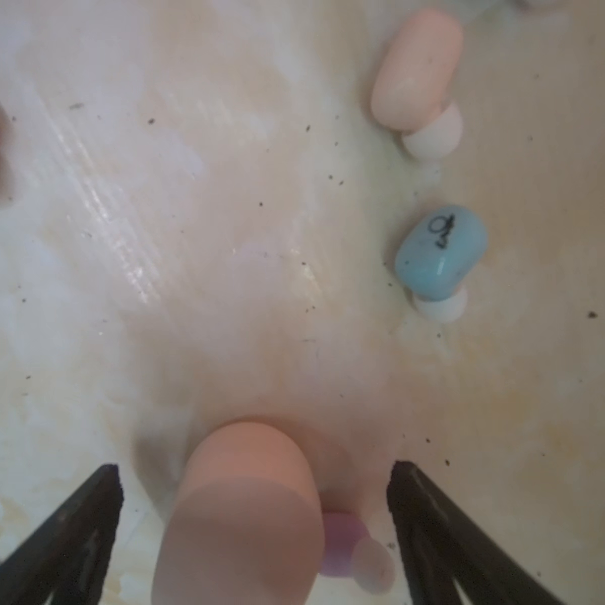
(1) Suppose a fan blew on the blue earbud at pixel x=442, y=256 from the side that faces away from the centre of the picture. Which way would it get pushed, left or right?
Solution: left
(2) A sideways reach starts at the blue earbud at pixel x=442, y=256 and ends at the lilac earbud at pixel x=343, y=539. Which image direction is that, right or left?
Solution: left
